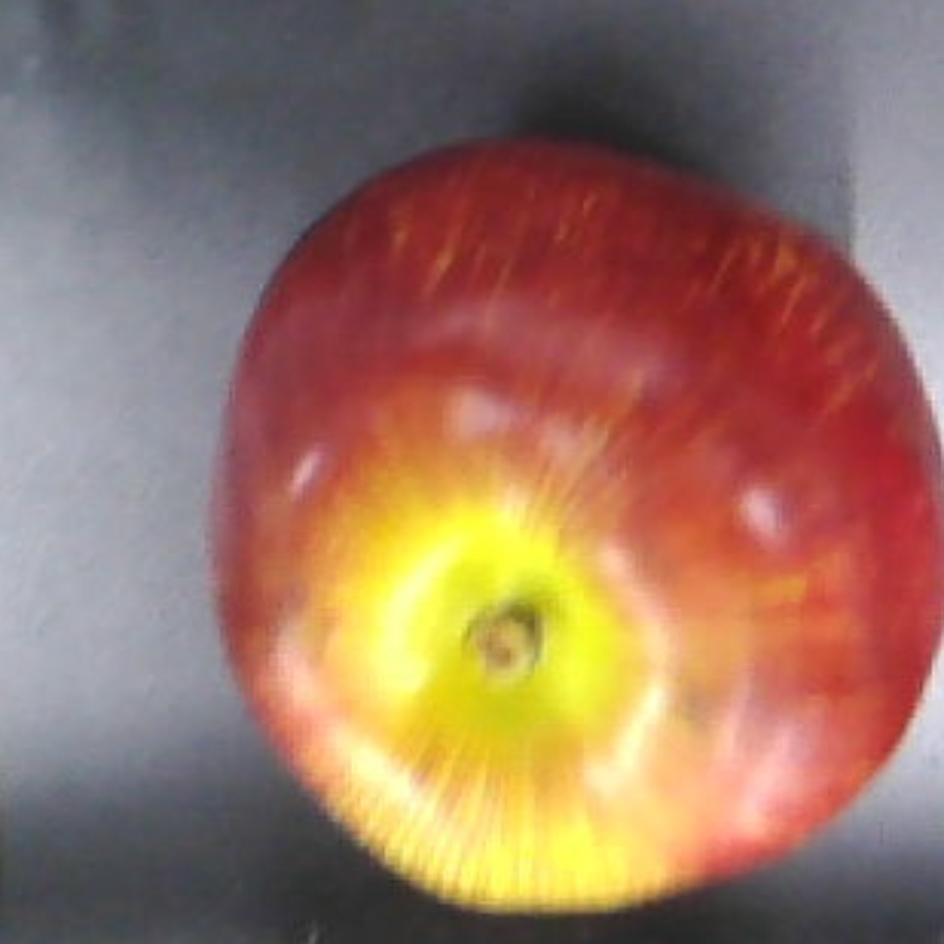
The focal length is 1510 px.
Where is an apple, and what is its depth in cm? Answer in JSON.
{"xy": [585, 533], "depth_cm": 12.8}
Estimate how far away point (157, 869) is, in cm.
24.5
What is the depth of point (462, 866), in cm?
14.4
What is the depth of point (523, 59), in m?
0.195
